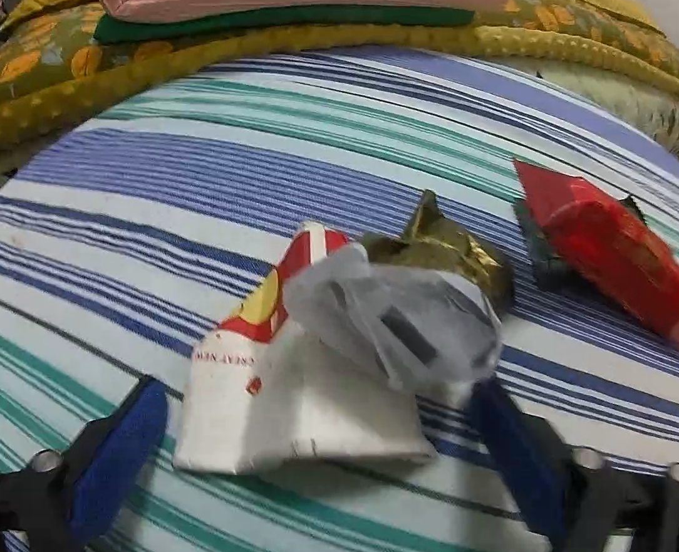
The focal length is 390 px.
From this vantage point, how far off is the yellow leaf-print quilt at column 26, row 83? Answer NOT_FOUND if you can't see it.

~18.2 cm

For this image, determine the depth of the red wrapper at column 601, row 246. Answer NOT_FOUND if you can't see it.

~11.9 cm

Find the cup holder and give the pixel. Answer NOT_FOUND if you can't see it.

NOT_FOUND

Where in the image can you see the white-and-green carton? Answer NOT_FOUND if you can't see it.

NOT_FOUND

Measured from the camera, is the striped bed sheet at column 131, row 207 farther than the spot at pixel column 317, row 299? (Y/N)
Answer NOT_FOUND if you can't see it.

Y

